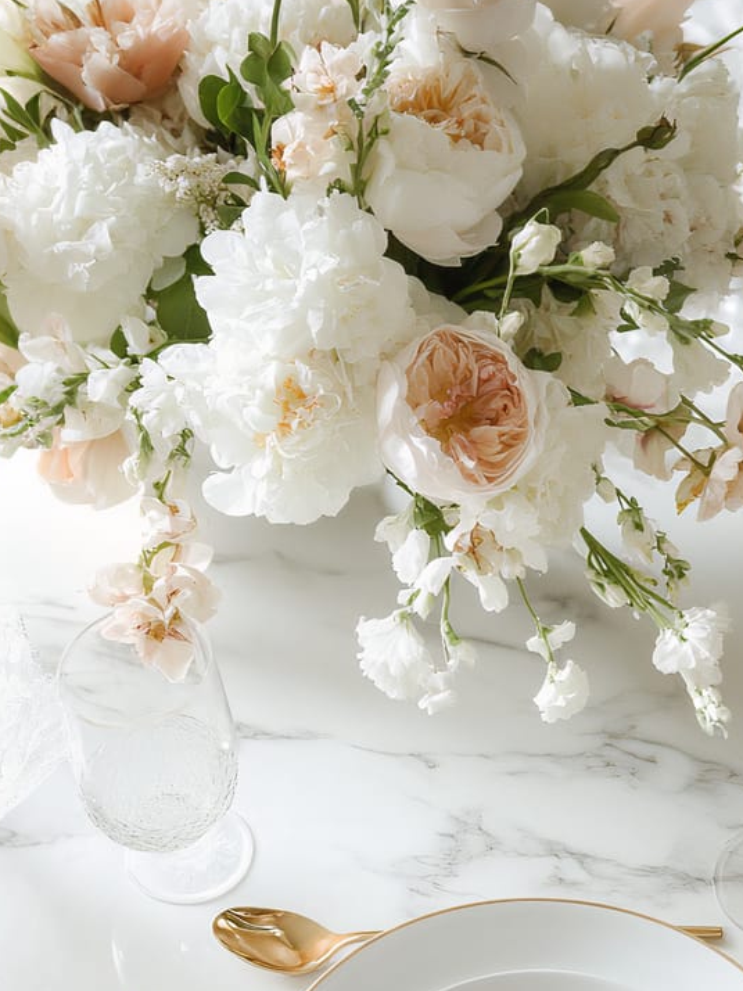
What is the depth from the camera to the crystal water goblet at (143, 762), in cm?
82.9
